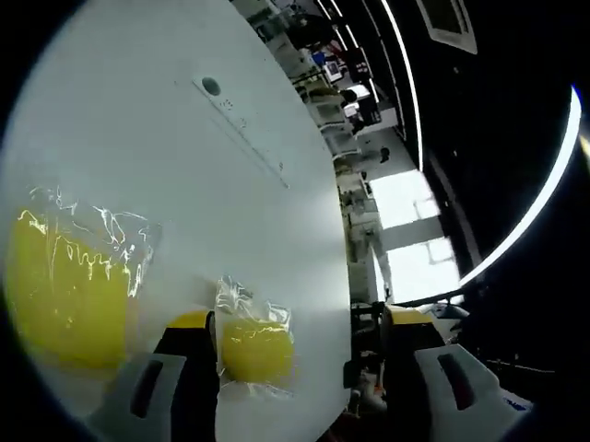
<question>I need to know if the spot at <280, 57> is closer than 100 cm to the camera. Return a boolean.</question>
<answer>false</answer>
